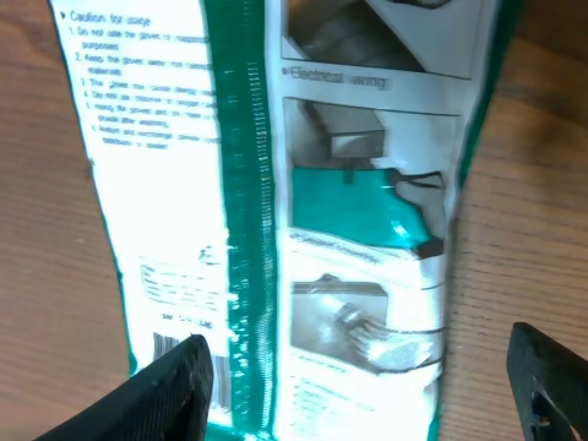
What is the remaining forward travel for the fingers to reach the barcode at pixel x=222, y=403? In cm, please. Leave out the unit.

6.1

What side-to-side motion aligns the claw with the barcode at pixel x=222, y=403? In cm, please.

left: 6.1

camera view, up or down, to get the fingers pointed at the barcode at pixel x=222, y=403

down

